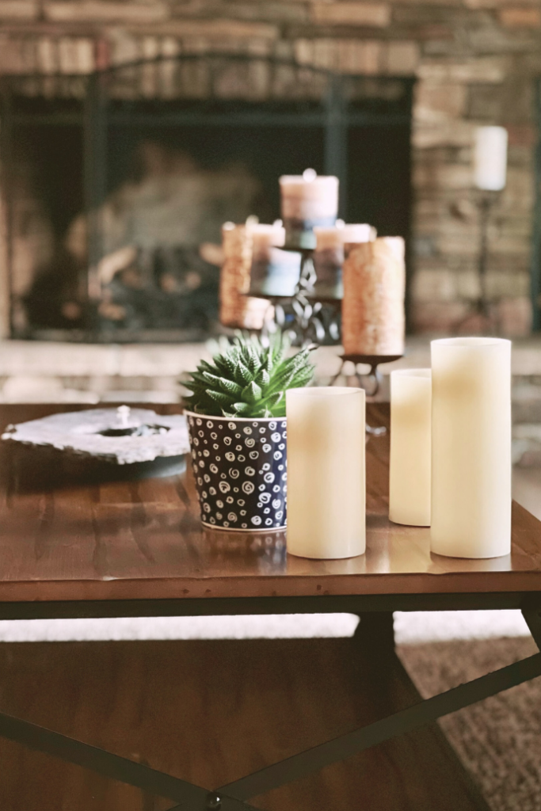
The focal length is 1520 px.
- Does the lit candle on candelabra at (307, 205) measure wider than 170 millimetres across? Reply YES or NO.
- NO.
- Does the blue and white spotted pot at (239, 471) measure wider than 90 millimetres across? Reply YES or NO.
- YES.
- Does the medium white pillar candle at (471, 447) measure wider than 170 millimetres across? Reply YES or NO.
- NO.
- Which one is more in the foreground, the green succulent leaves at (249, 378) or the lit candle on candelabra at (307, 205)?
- The closer one is the green succulent leaves.
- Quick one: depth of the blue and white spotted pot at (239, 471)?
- I'd say 147.0 centimetres.
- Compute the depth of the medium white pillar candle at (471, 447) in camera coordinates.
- About 136.9 centimetres from the camera.
